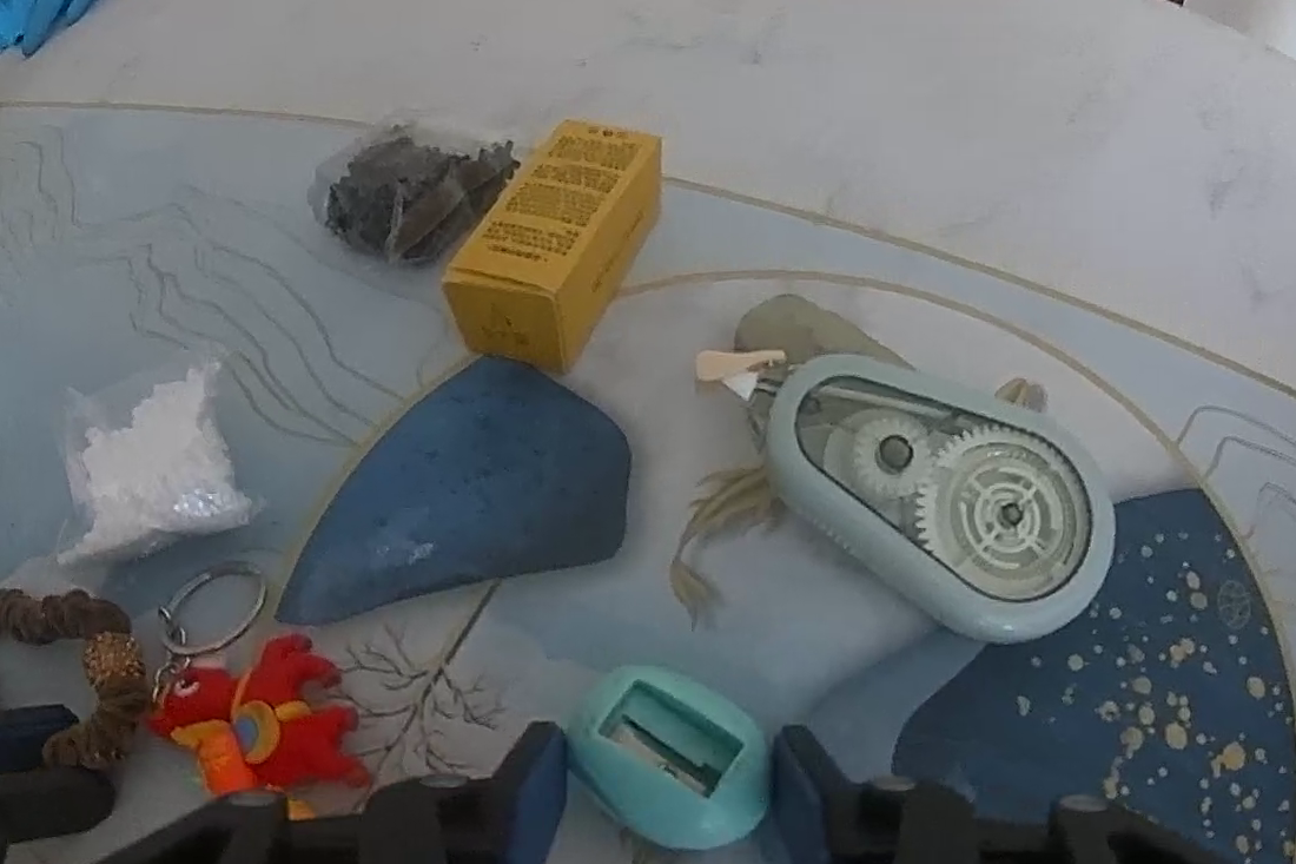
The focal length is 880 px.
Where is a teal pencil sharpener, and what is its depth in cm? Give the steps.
Location: (663, 749)
Edge pixels: (635, 833), (709, 689)
Apparent size = sqrt((709 - 635)^2 + (833 - 689)^2) = 162 px
Actual size: about 2.6 cm
Distance from the camera = focal length * actual size / apparent size = 880 * 2.6 / 162 = 14.1 cm
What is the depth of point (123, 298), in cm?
25.3
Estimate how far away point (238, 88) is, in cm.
32.1
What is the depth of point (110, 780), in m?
0.169
